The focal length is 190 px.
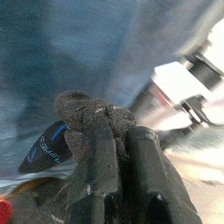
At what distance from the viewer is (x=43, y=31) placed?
18.5cm

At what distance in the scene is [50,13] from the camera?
0.563 ft

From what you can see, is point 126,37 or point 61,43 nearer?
point 61,43

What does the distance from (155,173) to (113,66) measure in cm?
24.9

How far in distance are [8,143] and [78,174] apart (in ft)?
1.022

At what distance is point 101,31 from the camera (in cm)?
22.5

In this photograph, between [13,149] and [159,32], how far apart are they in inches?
12.52

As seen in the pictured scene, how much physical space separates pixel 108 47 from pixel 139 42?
0.053 meters

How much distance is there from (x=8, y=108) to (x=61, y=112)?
6.79 inches

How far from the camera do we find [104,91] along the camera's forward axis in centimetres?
33.8

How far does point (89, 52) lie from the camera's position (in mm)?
244

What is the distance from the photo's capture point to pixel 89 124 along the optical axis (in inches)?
3.73

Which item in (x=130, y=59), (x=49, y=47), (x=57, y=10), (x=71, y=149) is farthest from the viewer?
(x=130, y=59)

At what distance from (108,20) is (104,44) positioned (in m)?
0.036

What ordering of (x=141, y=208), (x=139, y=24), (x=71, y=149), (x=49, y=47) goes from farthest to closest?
(x=139, y=24) → (x=49, y=47) → (x=71, y=149) → (x=141, y=208)

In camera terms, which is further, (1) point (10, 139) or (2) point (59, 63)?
(1) point (10, 139)

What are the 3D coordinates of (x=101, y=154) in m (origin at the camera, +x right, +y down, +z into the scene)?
(-0.004, 0.014, 0.063)

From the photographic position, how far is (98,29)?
0.220 meters

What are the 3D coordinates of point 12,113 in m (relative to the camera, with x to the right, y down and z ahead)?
(-0.142, 0.002, 0.263)

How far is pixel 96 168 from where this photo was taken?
0.192 ft

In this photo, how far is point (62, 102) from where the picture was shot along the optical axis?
0.120m

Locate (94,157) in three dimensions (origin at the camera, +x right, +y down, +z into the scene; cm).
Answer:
(-0.6, 1.5, 6.2)

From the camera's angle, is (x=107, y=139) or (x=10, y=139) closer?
(x=107, y=139)
